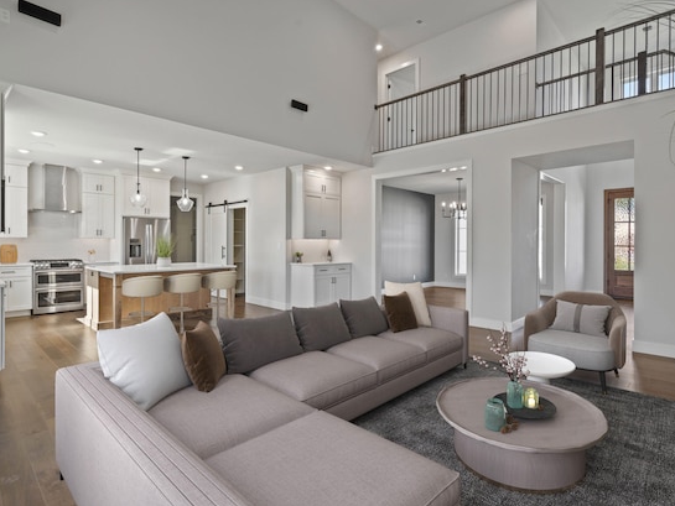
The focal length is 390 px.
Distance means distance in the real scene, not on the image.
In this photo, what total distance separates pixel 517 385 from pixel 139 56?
4664 millimetres

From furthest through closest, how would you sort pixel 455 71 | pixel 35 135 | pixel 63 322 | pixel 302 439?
pixel 455 71 > pixel 63 322 > pixel 35 135 > pixel 302 439

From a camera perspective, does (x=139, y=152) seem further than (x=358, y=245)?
No

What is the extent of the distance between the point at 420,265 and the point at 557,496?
9.09 m

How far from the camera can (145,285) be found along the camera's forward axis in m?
5.04

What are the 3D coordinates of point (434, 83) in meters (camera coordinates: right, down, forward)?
(1.86, -3.30, 7.69)

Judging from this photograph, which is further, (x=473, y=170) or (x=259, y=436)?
(x=473, y=170)

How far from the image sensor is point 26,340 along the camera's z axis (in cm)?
482

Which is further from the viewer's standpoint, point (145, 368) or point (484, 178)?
point (484, 178)

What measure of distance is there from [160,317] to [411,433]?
71.9 inches

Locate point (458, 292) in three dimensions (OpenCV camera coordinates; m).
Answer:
(3.06, 1.00, 10.12)

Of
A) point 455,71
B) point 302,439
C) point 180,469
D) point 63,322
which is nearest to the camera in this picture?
point 180,469

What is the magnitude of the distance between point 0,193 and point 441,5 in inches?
268

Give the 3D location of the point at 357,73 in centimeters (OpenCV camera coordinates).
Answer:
(34, -322, 702)

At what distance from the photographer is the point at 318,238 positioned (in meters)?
7.45

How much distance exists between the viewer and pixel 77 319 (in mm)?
6083

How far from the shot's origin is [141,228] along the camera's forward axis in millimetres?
7768

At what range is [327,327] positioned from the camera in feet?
10.9

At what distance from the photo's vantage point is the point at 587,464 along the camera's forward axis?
7.84ft

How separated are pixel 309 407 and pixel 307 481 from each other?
69 cm

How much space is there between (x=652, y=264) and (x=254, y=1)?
19.5 feet

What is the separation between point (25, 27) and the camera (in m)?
3.39

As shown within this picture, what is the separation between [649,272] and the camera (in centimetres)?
478
